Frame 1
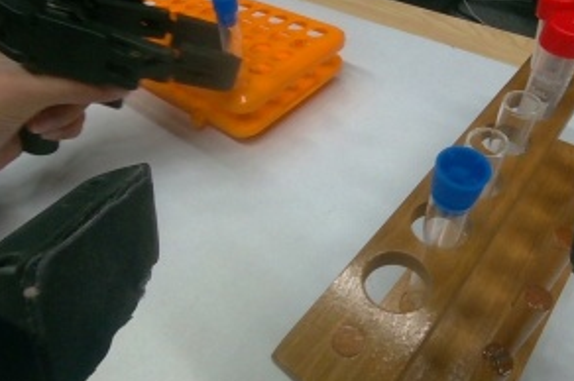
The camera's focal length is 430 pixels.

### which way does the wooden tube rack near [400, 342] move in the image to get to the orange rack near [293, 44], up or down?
Up

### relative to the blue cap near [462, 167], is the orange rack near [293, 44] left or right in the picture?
Left

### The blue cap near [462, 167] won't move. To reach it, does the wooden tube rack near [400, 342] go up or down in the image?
Up

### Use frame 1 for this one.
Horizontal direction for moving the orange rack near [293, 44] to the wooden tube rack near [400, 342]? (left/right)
Right

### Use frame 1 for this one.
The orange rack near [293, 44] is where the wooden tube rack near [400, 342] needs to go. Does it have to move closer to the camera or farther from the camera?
Farther

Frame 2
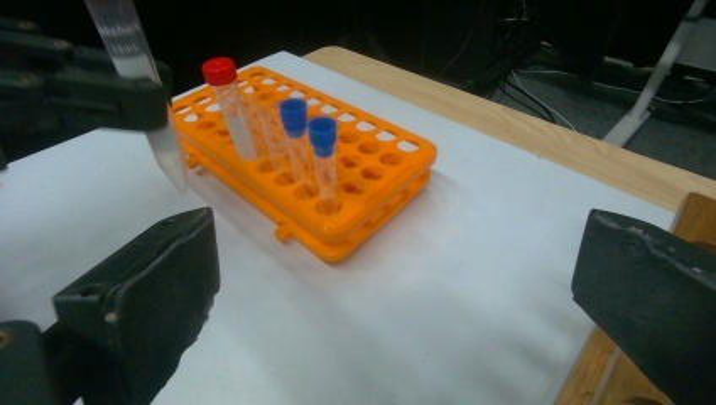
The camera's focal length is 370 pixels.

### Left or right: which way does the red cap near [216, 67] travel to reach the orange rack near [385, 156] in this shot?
Right

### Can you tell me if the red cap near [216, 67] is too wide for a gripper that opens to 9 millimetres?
Yes

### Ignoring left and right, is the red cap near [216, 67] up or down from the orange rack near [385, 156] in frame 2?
Up

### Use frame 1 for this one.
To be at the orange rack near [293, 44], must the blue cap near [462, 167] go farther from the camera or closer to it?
Farther

